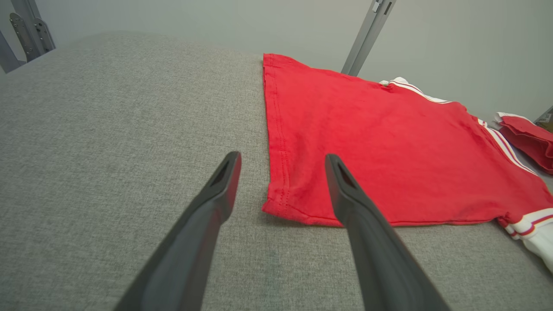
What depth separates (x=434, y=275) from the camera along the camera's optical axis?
0.170 meters

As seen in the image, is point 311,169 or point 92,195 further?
point 311,169

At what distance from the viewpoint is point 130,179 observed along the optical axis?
163mm

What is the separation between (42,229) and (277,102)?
0.776 ft

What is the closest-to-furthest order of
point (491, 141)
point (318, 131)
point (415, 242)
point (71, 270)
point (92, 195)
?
point (71, 270)
point (92, 195)
point (415, 242)
point (318, 131)
point (491, 141)

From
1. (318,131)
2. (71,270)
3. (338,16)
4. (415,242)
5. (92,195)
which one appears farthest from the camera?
(338,16)

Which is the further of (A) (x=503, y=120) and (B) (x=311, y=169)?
(A) (x=503, y=120)

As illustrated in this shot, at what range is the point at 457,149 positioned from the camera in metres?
0.292

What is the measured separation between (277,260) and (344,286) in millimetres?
52

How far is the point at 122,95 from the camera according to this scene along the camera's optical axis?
0.733ft

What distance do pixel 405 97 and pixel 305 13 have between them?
37.1 cm

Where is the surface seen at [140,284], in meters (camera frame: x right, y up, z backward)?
(-0.035, -0.035, -0.054)

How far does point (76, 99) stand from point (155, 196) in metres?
0.147

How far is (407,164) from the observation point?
0.803ft

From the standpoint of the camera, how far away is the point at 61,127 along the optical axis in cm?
17.9

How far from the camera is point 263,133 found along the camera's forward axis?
0.230 metres

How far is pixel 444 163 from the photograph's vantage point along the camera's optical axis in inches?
10.37

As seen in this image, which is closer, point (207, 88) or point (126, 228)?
point (126, 228)

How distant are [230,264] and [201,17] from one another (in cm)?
64.0

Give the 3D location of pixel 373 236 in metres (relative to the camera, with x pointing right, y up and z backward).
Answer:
(0.032, -0.028, -0.069)

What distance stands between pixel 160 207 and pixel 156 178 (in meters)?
0.026

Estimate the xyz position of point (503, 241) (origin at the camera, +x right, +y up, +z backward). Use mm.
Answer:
(239, -94, -205)

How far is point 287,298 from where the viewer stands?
0.456 ft
